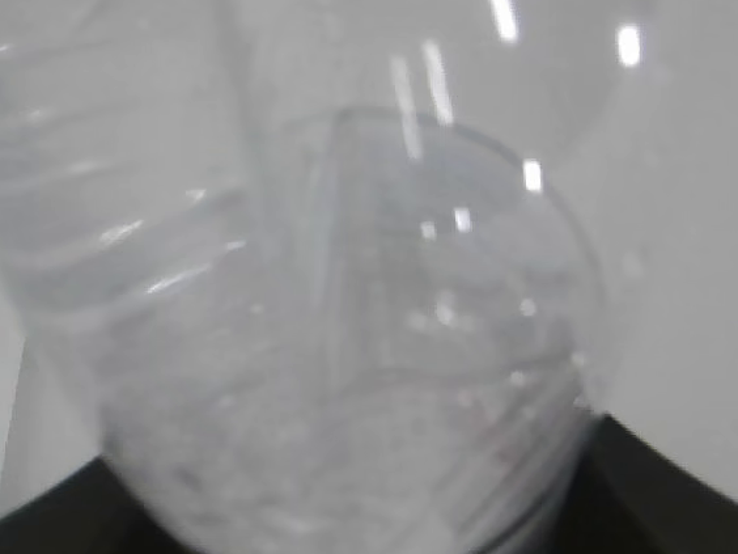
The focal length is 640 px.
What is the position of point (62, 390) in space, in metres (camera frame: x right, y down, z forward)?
(-0.208, 0.077, 0.444)

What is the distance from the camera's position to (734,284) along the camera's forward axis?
0.999 ft

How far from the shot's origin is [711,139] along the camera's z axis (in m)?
0.315

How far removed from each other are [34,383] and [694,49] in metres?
0.453

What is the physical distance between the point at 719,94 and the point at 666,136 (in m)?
0.034

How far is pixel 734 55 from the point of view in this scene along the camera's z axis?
320 mm

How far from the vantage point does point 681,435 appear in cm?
30.3

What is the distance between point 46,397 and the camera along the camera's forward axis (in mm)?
443

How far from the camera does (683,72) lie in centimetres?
32.0

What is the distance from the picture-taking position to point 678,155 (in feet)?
1.039

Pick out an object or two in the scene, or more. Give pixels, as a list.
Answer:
- clear ribbed bottle (350, 393)

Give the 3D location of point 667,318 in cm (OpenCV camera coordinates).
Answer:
(14.4, 2.0, 31.0)

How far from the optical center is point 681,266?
311 mm
